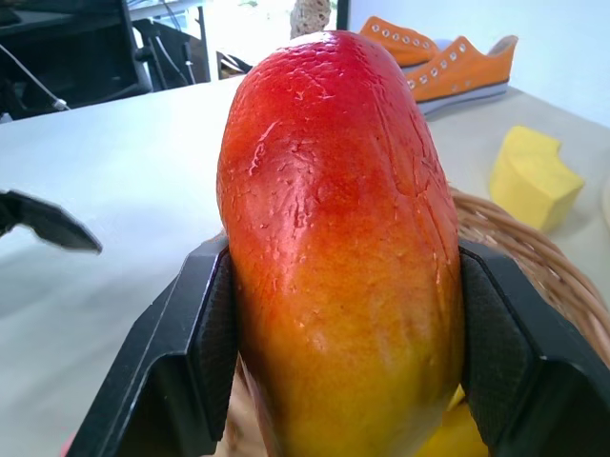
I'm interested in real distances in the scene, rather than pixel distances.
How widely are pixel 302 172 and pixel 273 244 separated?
0.015 meters

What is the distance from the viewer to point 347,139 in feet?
0.243

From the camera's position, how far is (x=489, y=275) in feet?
0.233

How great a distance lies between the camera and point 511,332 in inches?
2.38

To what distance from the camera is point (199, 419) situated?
0.063m

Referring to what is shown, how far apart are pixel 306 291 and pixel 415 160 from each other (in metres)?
0.036

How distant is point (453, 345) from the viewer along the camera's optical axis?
0.071 metres

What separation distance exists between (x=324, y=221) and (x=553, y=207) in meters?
0.331

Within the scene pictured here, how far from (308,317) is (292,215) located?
19 mm

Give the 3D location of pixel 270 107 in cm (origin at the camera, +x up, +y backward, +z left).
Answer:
(2.6, -8.1, 0.6)

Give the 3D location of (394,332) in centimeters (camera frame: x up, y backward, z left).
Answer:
(-1.8, -6.5, -1.6)

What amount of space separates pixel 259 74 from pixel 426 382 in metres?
0.075

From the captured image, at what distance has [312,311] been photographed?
0.216ft

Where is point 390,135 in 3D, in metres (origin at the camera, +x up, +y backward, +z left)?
(0.019, -0.077, -0.018)

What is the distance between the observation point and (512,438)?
6.2 cm

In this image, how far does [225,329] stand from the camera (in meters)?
0.072

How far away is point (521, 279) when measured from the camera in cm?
7.0

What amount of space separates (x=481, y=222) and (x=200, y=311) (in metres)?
0.198
